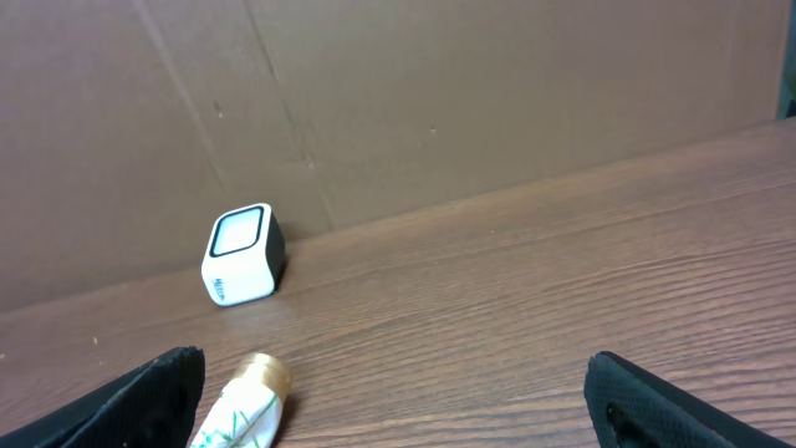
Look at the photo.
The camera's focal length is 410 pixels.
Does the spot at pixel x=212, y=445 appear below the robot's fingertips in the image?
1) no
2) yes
2
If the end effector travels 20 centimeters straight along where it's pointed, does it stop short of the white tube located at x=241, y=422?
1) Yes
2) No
2
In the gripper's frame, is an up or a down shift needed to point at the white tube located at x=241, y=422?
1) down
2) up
1
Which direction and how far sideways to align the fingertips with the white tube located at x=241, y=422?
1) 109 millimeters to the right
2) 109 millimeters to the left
2
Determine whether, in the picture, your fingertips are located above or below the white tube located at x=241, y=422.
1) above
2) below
1
